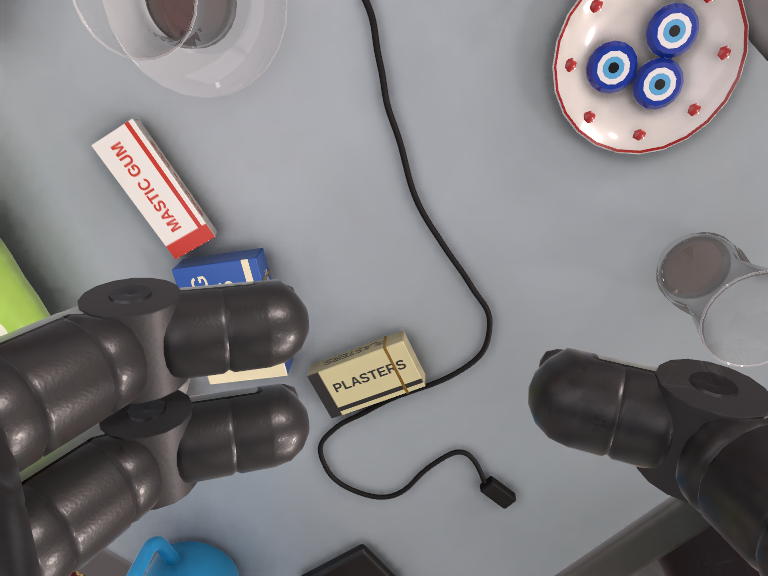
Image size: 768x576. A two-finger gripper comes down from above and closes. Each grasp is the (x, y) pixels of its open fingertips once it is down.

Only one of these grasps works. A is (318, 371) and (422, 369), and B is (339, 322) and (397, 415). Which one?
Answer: B

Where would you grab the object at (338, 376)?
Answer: [[348, 336], [385, 404]]

